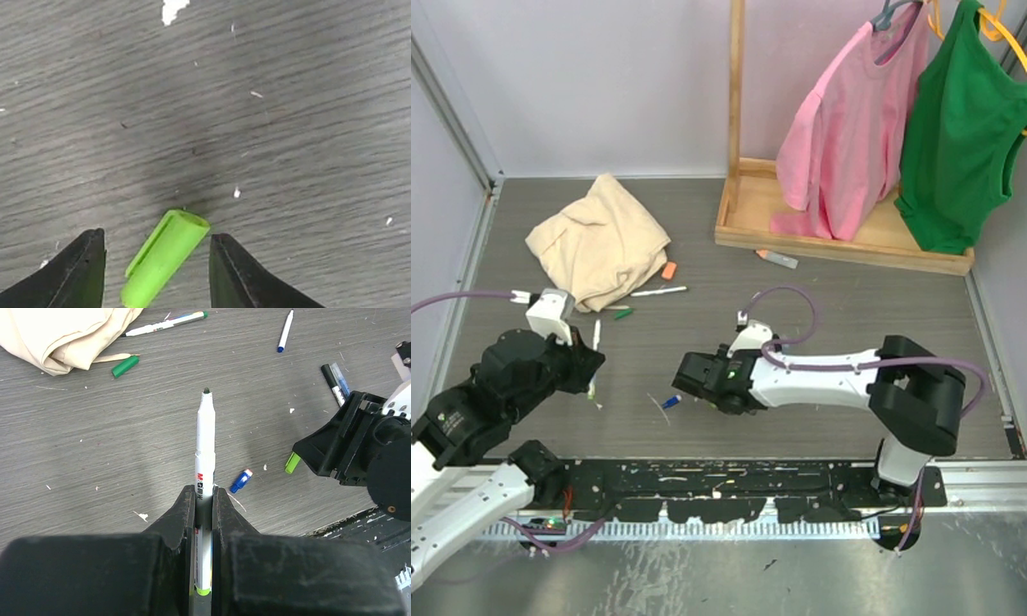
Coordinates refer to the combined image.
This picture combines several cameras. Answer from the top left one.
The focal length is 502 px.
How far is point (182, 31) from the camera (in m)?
0.157
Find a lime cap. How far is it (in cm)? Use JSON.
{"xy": [163, 257], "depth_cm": 16.8}
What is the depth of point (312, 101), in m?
0.155
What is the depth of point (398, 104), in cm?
15.1
